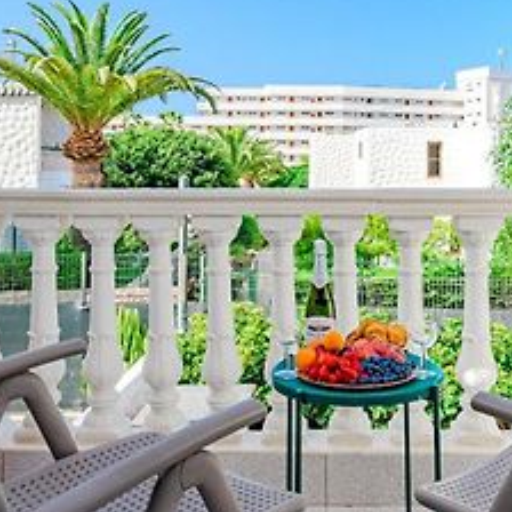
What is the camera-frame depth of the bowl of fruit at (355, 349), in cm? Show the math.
Edge pixels: (295, 358), (417, 358)
Real size parallel to the image plane ≈ 30.4 cm
Apparent size = 417 − 295 = 122 px
Focal length ≈ 840 px
Distance = focal length × real size / apparent size = 840 × 30.4 / 122 = 209.3 cm
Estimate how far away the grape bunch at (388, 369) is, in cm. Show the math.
Edge pixels: (361, 370), (416, 368)
Real size parallel to the image plane ≈ 13.4 cm
Apparent size = √((416 − 361)² + (370 − 368)²) = 55 px
Distance = focal length × real size / apparent size = 840 × 13.4 / 55 = 204.7 cm
